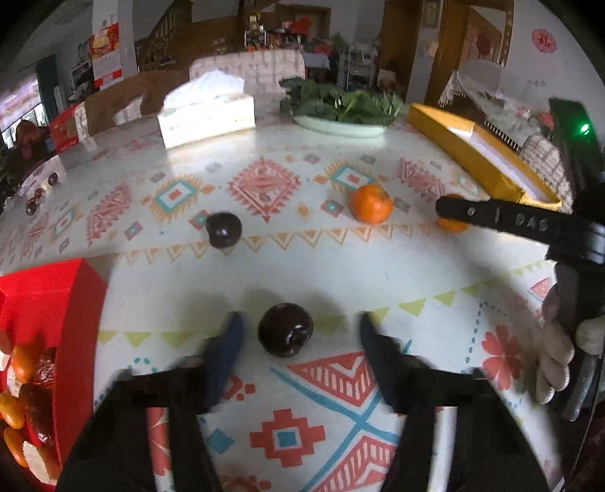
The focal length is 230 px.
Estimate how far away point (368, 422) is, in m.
0.096
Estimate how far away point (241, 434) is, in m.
0.089
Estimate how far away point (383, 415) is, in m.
0.098
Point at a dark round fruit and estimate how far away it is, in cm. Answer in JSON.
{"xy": [285, 334], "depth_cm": 10.5}
